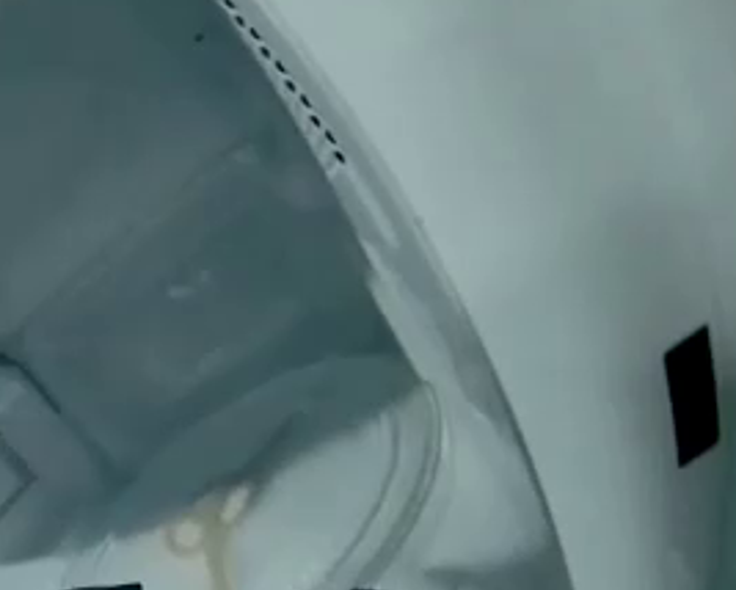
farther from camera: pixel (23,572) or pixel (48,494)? Pixel (48,494).
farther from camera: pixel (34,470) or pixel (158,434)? Pixel (158,434).
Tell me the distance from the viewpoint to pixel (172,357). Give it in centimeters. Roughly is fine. Approx. 33 cm.
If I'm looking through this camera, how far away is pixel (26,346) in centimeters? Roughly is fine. Approx. 29 cm.
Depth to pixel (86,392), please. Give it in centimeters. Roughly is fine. Approx. 32 cm.
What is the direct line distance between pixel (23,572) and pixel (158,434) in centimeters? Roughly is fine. Approx. 17 cm.
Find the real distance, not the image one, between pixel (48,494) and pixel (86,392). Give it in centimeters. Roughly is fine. Approx. 10 cm.
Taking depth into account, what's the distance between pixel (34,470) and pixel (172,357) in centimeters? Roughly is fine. Approx. 16 cm.
